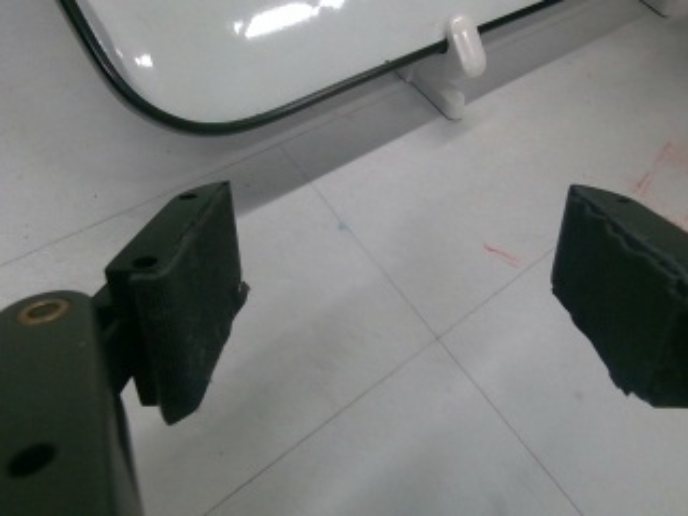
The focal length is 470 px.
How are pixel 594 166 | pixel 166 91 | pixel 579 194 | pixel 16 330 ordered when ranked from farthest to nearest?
1. pixel 594 166
2. pixel 166 91
3. pixel 579 194
4. pixel 16 330

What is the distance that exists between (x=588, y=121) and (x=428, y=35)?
92 millimetres

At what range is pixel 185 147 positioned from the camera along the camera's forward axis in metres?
0.173

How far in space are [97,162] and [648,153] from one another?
22.5cm

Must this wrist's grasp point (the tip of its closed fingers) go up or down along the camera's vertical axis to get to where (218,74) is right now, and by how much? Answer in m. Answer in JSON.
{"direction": "up", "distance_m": 0.048}

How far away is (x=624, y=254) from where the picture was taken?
0.255 feet

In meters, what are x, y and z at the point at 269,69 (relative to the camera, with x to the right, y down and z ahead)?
(-0.022, -0.057, 0.142)

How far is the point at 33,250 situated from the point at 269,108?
8.4cm

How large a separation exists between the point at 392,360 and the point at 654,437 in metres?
0.086

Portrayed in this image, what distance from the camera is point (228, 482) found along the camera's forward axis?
0.121 m

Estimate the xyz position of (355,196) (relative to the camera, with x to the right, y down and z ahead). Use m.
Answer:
(0.005, -0.022, 0.171)

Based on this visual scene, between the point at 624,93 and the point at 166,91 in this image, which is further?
the point at 624,93

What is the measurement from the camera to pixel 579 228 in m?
0.091

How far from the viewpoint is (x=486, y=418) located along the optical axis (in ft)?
0.448

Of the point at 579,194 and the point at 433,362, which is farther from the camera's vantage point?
the point at 433,362

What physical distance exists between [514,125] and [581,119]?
0.116ft

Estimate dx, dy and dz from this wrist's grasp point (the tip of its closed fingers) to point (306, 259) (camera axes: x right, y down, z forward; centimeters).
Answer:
(-2.3, 0.5, 4.9)

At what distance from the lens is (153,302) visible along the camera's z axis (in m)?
0.071

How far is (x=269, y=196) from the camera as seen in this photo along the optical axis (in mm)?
166

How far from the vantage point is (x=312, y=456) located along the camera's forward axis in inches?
4.97

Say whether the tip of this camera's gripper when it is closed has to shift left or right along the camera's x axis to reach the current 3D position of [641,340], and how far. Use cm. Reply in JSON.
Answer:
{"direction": "right", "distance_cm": 3.9}

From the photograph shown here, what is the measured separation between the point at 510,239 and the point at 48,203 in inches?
6.22

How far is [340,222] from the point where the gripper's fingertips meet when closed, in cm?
5.9

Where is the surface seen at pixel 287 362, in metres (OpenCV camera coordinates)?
(-0.017, 0.031, 0.138)

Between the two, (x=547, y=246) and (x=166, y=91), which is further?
(x=547, y=246)

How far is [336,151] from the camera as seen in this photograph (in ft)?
0.591

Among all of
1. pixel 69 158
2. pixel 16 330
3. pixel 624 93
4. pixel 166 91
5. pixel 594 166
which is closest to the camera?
pixel 16 330
